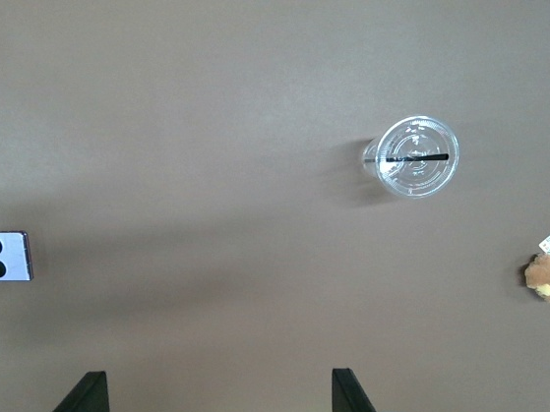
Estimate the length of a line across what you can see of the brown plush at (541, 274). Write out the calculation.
Real size ≈ 6.6 cm
Edge pixels: (541, 255), (541, 296)
Apparent size = 296 - 255 = 41 px
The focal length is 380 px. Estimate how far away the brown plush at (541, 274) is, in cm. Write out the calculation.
Depth = focal length × real size / apparent size = 380 × 6.6 / 41 = 61.2 cm
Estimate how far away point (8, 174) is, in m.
0.62
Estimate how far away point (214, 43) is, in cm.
56.2
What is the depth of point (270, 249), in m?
0.62
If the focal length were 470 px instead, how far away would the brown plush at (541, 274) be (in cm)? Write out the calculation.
Depth = focal length × real size / apparent size = 470 × 6.6 / 41 = 75.7 cm
